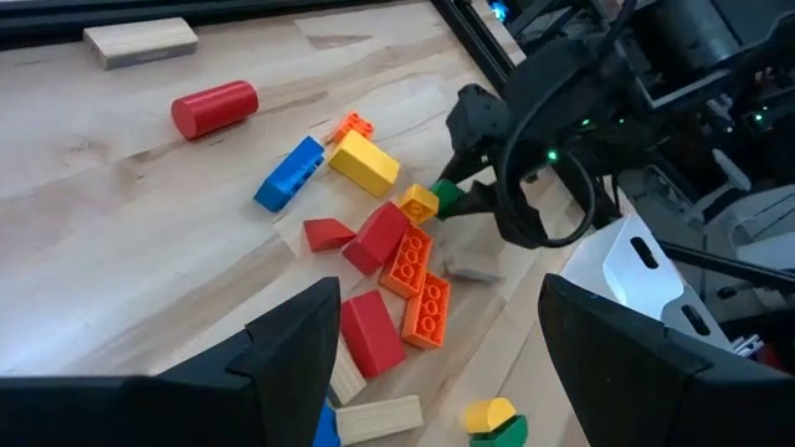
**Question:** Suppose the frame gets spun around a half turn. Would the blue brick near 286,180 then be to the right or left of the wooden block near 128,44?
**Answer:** left

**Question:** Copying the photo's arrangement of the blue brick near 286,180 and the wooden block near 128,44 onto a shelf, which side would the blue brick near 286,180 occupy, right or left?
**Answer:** right

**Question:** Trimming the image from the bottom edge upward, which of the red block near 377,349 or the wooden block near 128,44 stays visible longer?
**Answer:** the wooden block

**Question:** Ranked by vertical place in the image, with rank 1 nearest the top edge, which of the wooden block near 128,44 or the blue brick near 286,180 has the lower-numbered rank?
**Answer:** the wooden block

